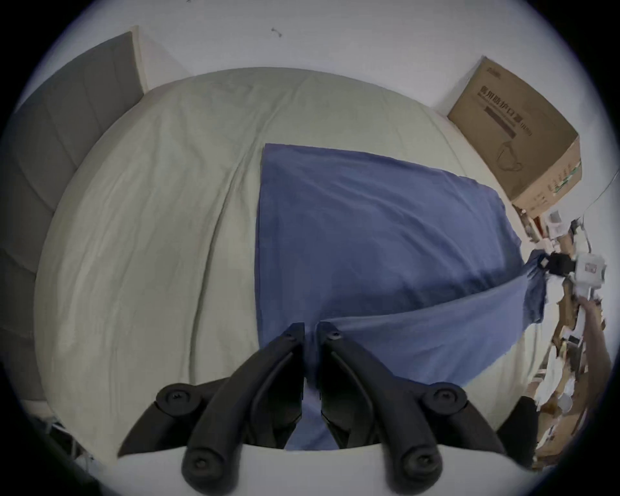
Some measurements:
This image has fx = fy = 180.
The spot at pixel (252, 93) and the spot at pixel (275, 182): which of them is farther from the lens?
It's the spot at pixel (252, 93).
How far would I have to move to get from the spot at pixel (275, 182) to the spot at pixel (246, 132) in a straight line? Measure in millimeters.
It comes to 134 millimeters.
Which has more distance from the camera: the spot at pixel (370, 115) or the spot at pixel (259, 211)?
Probably the spot at pixel (370, 115).
